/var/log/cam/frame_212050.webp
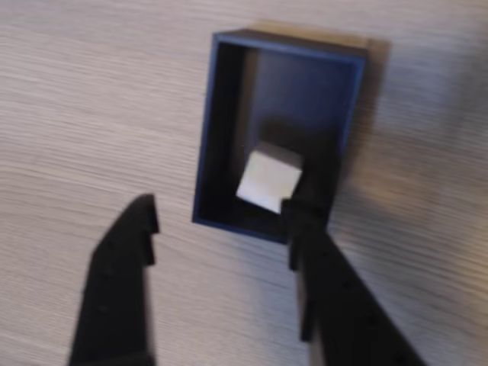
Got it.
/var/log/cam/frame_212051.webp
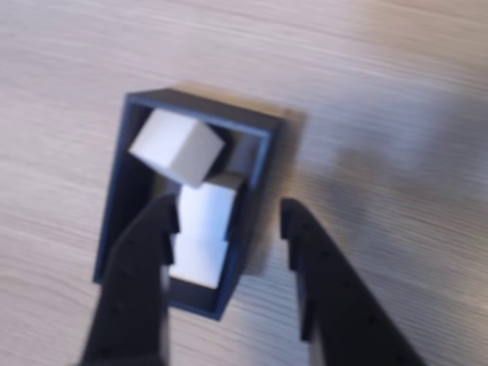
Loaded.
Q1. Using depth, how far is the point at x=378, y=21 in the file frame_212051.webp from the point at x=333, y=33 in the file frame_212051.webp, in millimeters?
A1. About 23 mm apart.

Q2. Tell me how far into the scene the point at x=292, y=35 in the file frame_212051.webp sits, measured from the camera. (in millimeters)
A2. Maybe 140 mm.

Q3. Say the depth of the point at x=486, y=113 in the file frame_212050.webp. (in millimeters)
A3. Depth: 108 mm.

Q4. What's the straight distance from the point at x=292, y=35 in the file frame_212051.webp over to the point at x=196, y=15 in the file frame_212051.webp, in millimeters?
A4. Around 53 mm, point to point.

